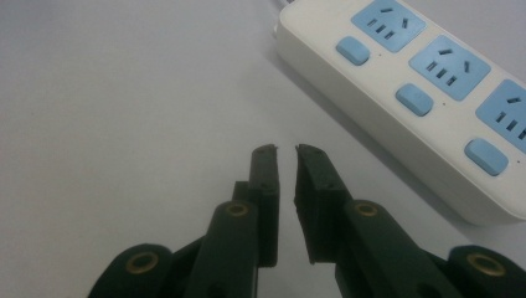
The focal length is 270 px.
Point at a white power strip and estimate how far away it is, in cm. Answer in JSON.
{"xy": [436, 102], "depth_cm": 13.8}
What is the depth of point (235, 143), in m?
0.160
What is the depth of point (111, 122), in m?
0.163
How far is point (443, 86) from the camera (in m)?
0.141
